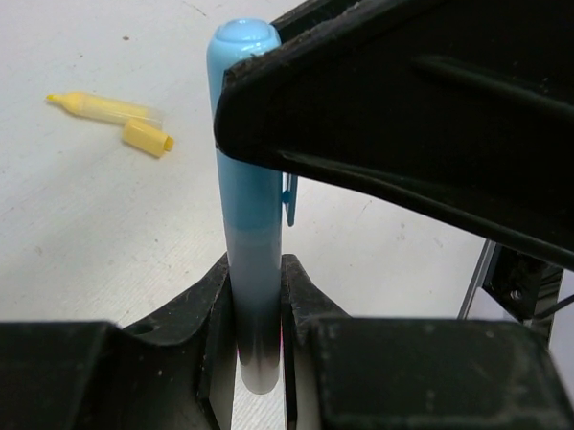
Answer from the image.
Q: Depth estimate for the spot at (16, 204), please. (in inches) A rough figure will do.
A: 12 in, roughly.
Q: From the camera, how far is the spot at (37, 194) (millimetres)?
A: Maybe 302 mm.
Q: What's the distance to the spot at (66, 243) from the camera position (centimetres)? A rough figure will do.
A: I'd estimate 30 cm.
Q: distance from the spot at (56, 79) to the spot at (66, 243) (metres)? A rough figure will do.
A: It comes to 0.17 m.
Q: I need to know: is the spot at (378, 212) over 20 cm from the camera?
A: yes
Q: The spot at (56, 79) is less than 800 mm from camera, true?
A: yes
